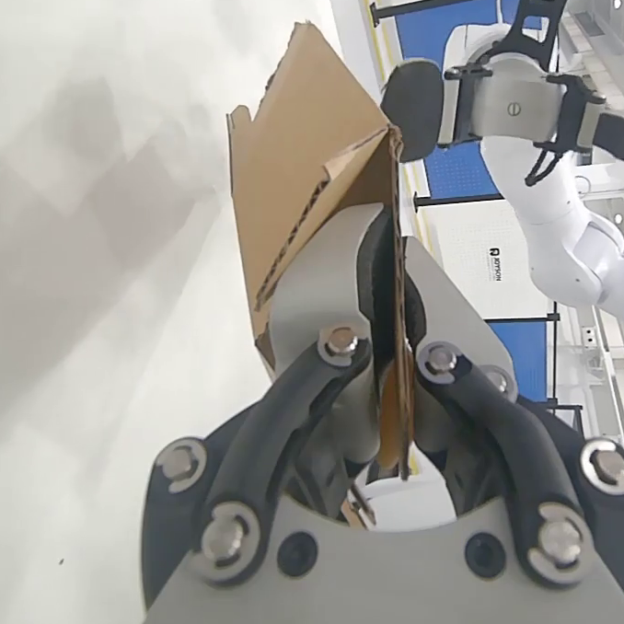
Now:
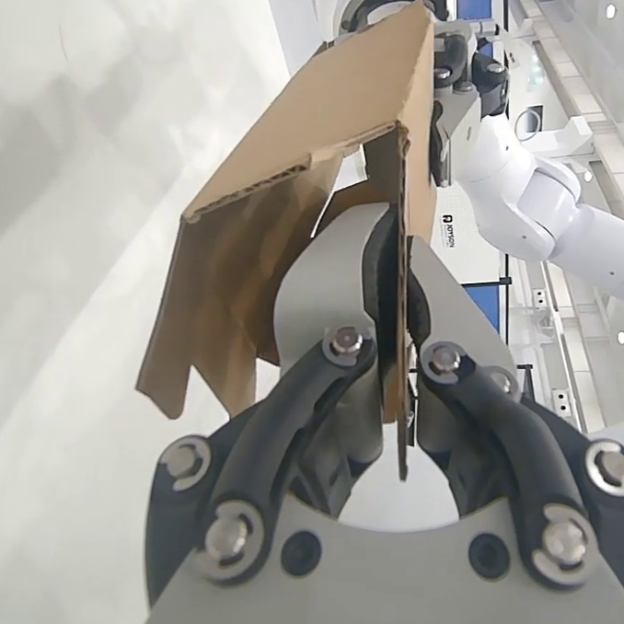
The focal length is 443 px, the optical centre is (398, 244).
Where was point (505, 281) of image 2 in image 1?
[553, 317]
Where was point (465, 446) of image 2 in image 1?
on the gripper
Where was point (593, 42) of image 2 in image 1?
out of view
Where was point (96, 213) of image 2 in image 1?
[199, 240]
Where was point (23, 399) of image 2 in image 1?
[136, 401]
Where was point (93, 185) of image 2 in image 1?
[198, 216]
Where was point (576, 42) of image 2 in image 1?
out of view
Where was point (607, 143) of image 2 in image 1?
out of view
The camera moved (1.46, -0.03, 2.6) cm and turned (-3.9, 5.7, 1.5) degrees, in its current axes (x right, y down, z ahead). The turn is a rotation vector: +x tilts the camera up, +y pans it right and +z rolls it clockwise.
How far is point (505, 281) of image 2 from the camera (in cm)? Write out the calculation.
Same point in image 1: (553, 317)
Lens distortion: small
With the camera's turn undone = (553, 317) rotated by (3.9, -5.7, -1.5) degrees = (505, 281)
Shift in x = 505 - 505 = 0 px, too small to triangulate
Depth ~ 399.1 cm
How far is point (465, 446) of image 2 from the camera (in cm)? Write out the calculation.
Same point in image 1: it moves with the camera, so can't triangulate
Depth ~ 8.2 cm
